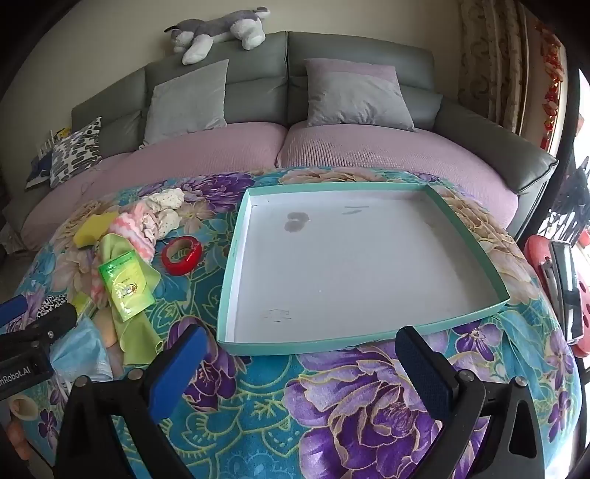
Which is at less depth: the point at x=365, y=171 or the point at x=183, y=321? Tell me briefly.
Closer: the point at x=183, y=321
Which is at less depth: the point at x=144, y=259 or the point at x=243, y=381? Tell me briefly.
Closer: the point at x=243, y=381
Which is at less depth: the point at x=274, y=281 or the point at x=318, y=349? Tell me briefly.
Closer: the point at x=318, y=349
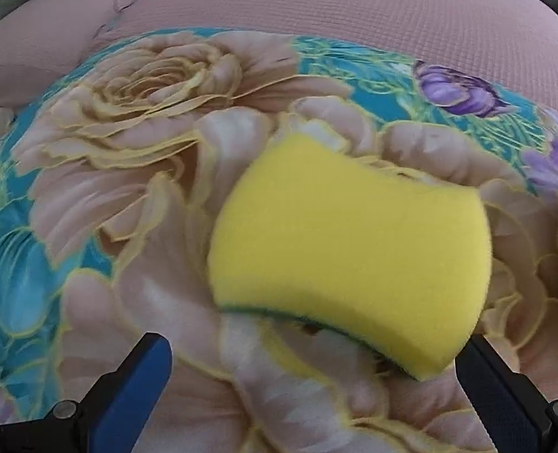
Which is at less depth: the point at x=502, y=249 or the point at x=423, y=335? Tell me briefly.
Closer: the point at x=423, y=335
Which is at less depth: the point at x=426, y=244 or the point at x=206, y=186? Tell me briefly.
Closer: the point at x=426, y=244
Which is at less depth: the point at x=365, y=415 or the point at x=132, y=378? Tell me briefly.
Closer: the point at x=132, y=378
